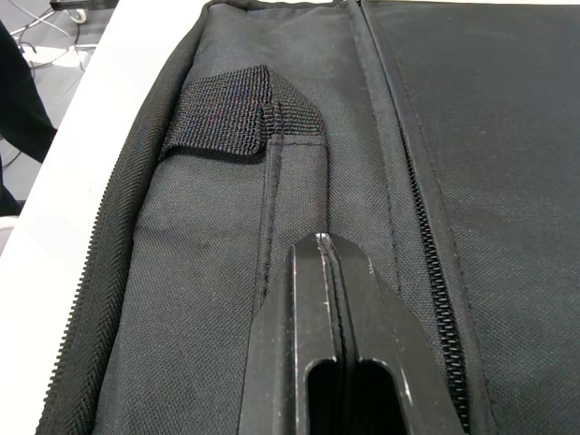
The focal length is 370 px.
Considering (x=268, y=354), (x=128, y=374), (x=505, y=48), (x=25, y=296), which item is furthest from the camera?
(x=505, y=48)

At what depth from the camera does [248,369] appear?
0.07m

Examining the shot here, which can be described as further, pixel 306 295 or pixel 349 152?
pixel 349 152

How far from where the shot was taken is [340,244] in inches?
3.13

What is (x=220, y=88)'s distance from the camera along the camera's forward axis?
0.14 meters

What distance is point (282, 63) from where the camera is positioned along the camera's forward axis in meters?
0.17

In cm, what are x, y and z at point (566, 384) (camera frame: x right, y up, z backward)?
(6.2, -3.7, -8.2)

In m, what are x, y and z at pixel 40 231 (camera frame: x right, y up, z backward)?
(-0.095, -0.005, -0.138)

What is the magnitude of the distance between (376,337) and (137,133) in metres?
0.12

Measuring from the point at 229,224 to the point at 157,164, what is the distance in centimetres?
4.5

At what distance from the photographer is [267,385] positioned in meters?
0.06

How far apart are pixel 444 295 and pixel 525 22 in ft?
0.64

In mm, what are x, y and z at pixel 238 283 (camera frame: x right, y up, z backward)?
(-14, -18, -97)

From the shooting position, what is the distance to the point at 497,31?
19.9cm

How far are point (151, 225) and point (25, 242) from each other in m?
0.06

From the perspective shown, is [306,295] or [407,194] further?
[407,194]

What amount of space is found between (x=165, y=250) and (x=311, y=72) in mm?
107

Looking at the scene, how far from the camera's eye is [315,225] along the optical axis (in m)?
0.10

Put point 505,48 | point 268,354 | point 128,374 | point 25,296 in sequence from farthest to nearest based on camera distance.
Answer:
point 505,48, point 25,296, point 128,374, point 268,354

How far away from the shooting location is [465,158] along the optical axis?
126 millimetres

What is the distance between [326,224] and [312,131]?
1.47 inches

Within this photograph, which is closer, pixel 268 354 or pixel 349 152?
pixel 268 354

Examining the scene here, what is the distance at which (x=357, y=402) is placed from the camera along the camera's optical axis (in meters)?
0.06
